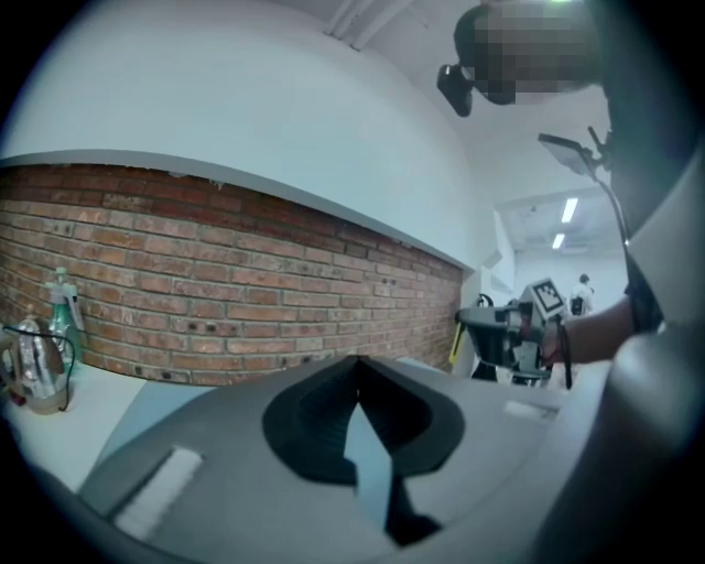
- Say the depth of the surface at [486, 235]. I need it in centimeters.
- 134.6 cm.
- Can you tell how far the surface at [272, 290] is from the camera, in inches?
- 20.6 in.
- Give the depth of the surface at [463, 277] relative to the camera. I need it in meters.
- 1.477 m.
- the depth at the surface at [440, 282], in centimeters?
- 119.5 cm.
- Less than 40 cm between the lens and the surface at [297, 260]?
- No.
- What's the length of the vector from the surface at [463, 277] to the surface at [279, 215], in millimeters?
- 1647 mm.
